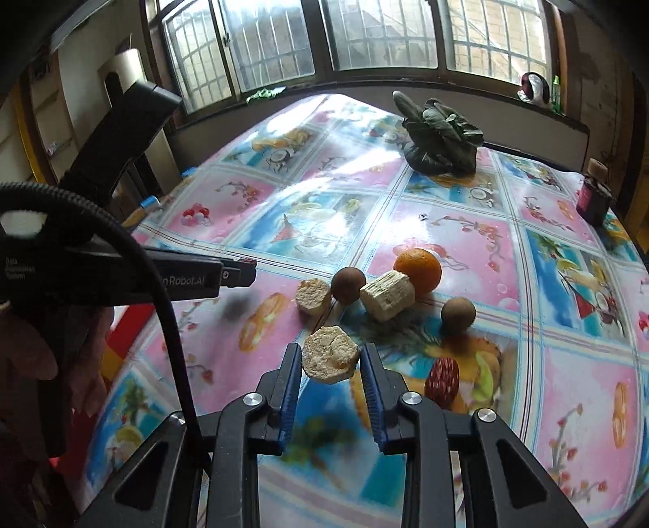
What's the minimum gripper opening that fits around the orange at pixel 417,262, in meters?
0.032 m
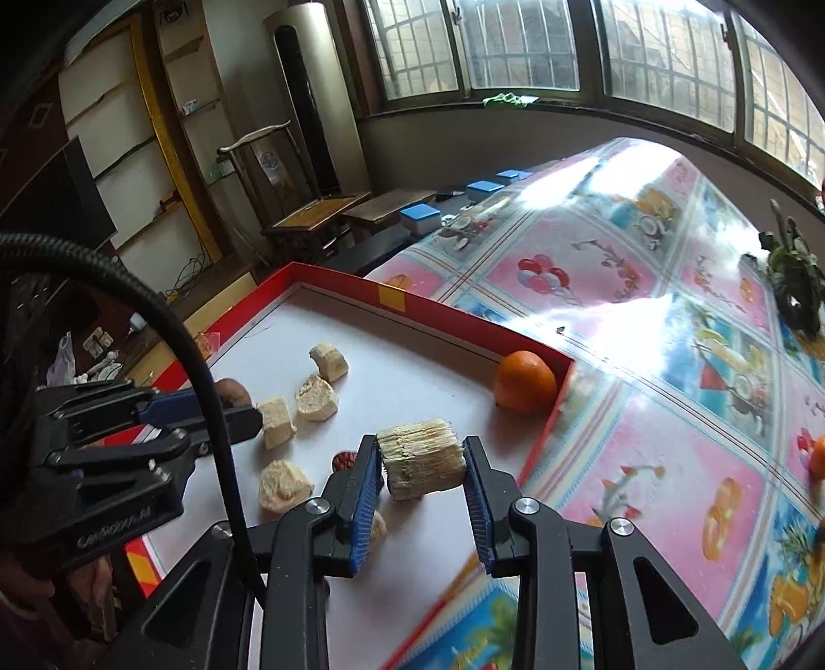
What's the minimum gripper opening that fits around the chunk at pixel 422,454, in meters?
0.028 m
